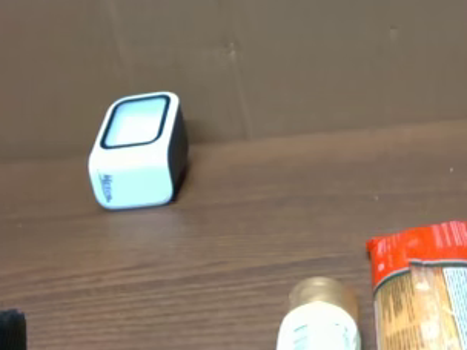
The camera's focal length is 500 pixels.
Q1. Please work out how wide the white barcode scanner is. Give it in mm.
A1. 110

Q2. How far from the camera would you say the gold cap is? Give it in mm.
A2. 304

